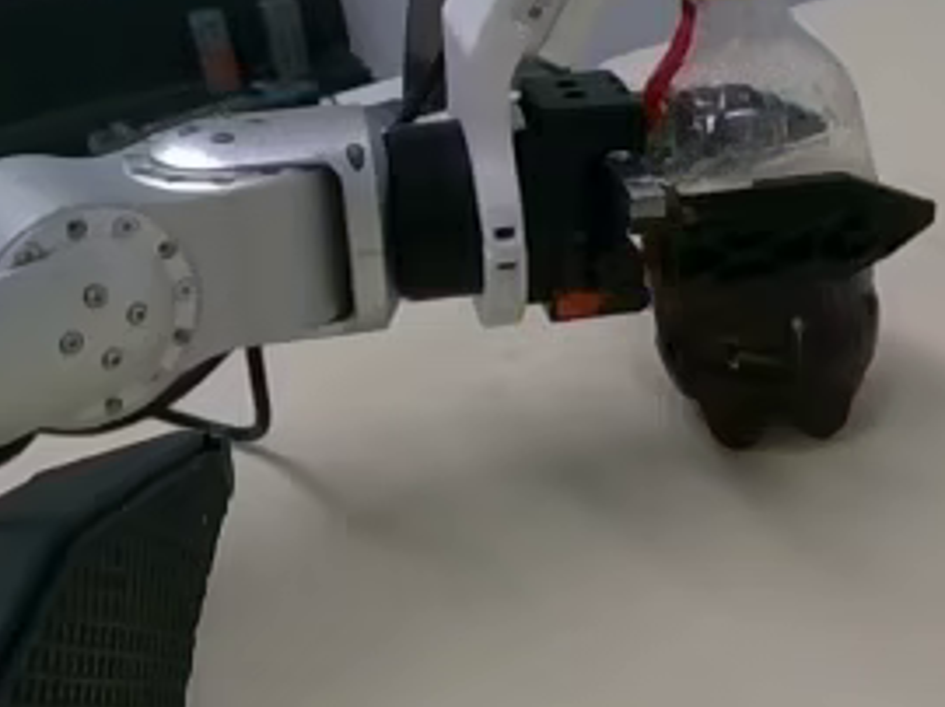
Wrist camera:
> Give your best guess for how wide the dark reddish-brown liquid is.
6.1 centimetres
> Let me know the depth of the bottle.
38.0 centimetres
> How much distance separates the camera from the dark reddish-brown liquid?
39.6 centimetres
